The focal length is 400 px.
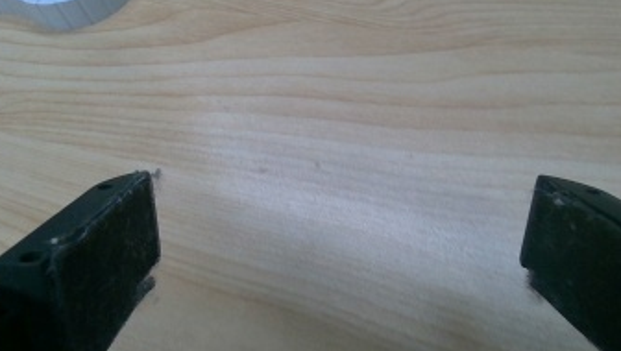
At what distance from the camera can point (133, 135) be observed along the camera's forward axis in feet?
0.521

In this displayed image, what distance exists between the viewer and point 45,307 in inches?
2.41

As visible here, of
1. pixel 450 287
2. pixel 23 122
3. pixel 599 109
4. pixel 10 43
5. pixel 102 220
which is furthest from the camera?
pixel 10 43

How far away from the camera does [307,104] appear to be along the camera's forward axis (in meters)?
0.159

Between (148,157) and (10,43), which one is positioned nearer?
(148,157)

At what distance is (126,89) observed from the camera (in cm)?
17.1

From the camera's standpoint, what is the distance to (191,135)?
0.156 meters

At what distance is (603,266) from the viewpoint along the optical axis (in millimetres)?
74

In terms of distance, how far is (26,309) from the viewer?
0.201 feet

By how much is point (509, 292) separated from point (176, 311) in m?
0.101

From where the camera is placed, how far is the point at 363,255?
0.127 meters

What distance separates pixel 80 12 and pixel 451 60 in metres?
0.173

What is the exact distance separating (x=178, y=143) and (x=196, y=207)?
0.030 m

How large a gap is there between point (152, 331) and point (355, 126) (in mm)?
98

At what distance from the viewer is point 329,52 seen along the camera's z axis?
0.172 metres

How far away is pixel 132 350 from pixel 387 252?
0.274 feet

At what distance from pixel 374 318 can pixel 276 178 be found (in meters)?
0.057

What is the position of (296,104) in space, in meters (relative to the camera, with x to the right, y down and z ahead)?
(-0.006, -0.028, 0.159)

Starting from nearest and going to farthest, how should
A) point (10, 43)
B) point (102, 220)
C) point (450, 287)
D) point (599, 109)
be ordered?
1. point (102, 220)
2. point (450, 287)
3. point (599, 109)
4. point (10, 43)

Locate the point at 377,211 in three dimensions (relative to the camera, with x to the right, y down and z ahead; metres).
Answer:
(0.022, 0.012, 0.134)

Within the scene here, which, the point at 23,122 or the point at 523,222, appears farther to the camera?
the point at 23,122

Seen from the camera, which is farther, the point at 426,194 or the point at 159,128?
the point at 159,128

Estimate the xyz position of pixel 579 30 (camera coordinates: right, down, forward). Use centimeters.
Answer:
(11.1, -6.0, 16.6)
